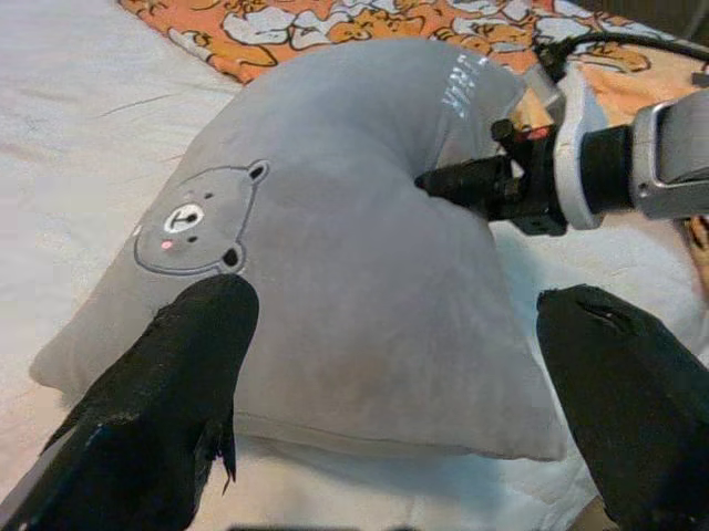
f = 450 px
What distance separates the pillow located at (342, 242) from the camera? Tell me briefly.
Maybe 0.208 meters.
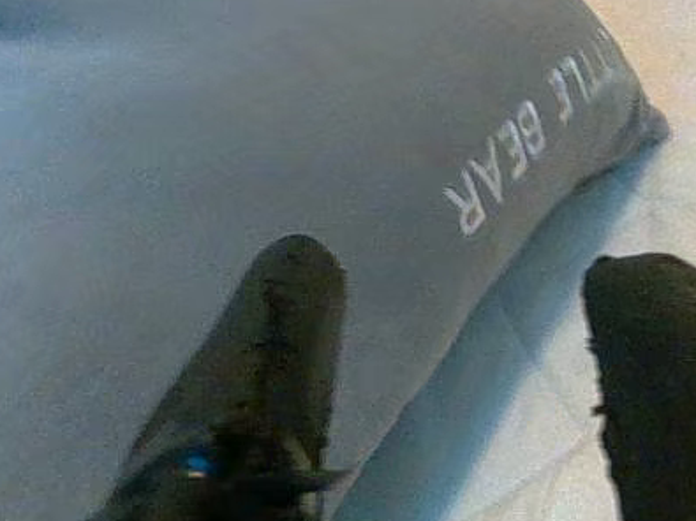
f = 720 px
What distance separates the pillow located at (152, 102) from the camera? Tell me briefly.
Maybe 0.199 meters.
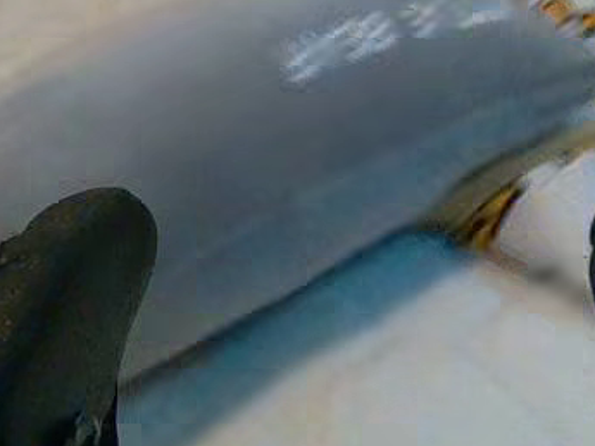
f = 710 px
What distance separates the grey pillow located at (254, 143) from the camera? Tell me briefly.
Maybe 0.316 meters.
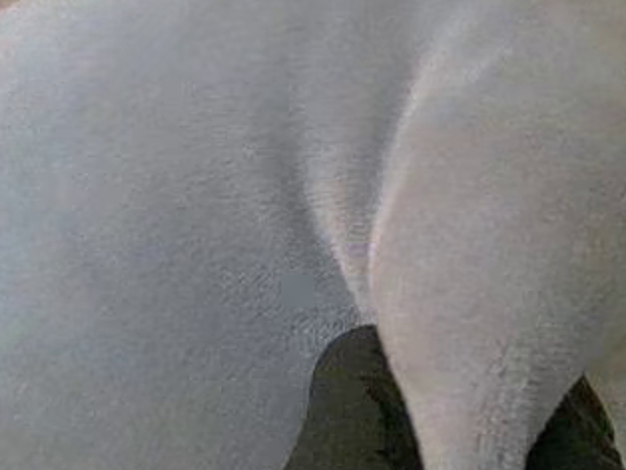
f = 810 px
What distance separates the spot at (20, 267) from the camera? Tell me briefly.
Maybe 0.116 meters.
